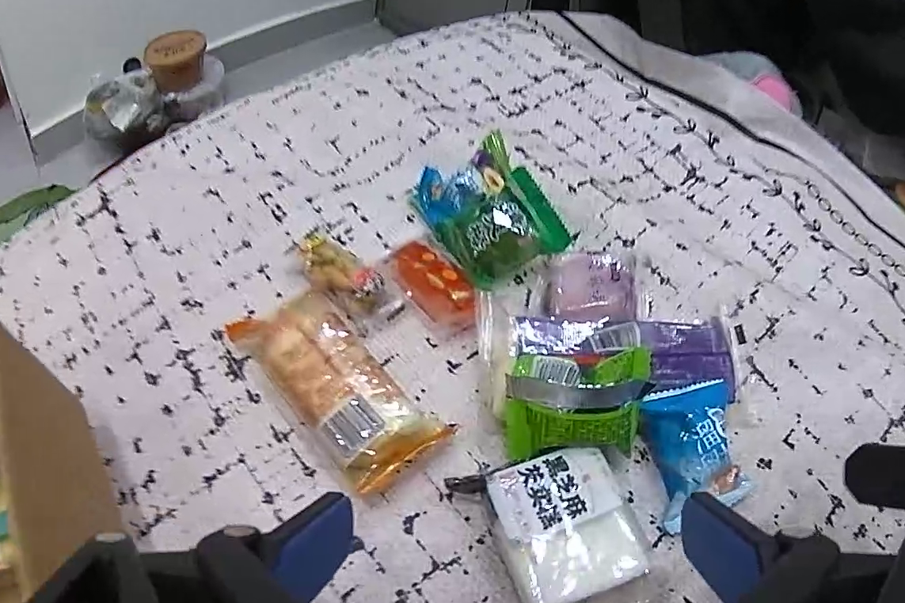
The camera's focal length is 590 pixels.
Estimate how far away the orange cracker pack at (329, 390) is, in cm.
24.8
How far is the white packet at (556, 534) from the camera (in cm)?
22.6
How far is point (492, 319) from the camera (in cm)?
27.4
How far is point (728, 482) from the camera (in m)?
0.247
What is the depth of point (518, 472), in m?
0.219
